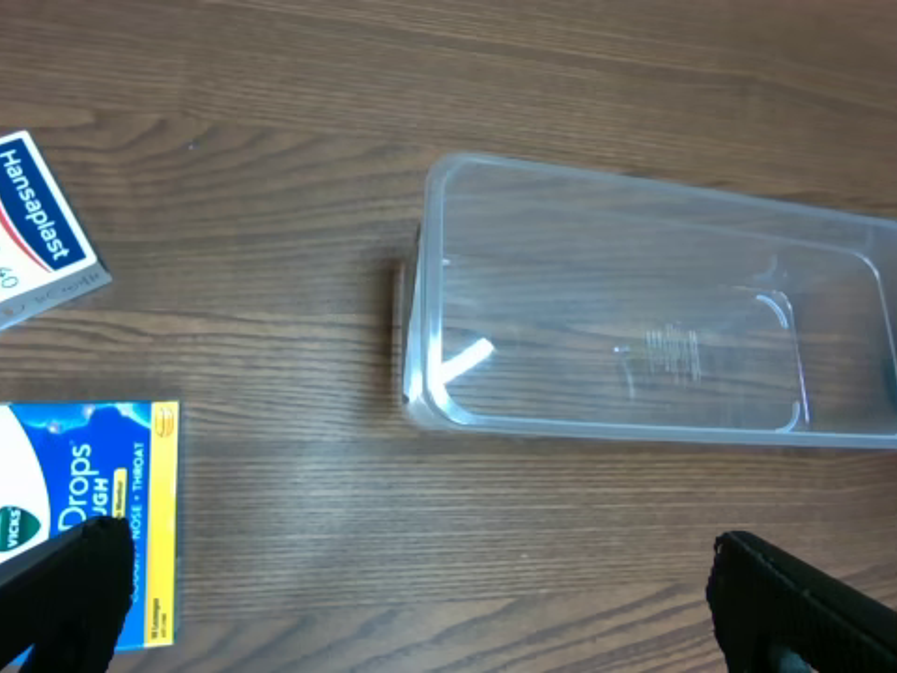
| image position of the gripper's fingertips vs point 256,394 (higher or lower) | Lower. |
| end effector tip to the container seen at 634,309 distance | 0.353 metres. |
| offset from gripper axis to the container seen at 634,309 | 0.146 metres right, 0.091 metres down. |
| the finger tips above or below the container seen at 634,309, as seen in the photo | Below. |
